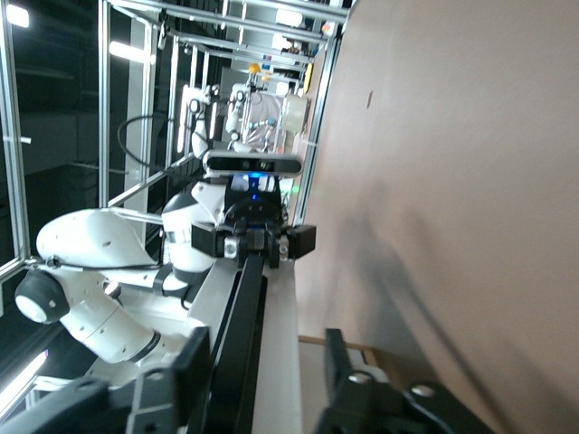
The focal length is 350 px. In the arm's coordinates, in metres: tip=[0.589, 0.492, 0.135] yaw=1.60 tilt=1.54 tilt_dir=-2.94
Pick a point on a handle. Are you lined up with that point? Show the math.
Handle: at (246, 308)
Going straight down, the gripper lands at: (534, 382)
Error right in the image: about -0.004 m
Error up in the image: about 0.036 m
Image right, in the arm's axes = (cos(yaw), sin(yaw)) = (cos(1.60), sin(1.60)) = (-0.029, 1.000)
Image up, in the arm's axes = (-sin(yaw), cos(yaw)) = (-1.000, -0.029)
Move = error right * image right + error up * image up = -0.004 * (-0.029, 1.000) + 0.036 * (-1.000, -0.029) = (-0.036, -0.005) m
Target = tip + move = (0.589, 0.492) + (-0.036, -0.005) = (0.553, 0.487) m
Distance to move = sqrt((-0.036)^2 + (-0.005)^2) = 0.036 m
Lined up (within 0.02 m)? 0.036 >= 0.02, so no
